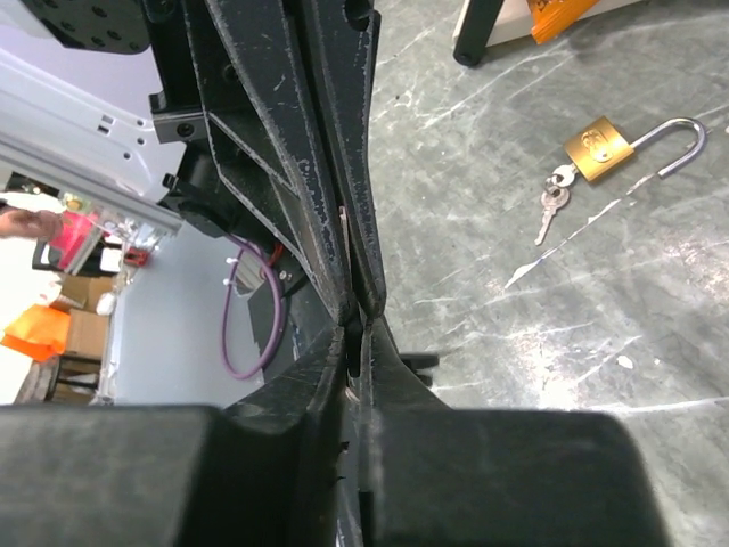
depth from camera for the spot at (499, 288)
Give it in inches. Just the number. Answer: 12.4
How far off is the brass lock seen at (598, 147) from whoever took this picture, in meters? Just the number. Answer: 0.287
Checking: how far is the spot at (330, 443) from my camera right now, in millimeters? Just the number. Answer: 70
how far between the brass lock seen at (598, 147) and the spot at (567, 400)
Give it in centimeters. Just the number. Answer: 16.1
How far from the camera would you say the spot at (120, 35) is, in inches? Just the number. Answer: 8.5
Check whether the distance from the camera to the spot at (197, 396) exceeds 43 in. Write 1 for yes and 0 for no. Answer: 0
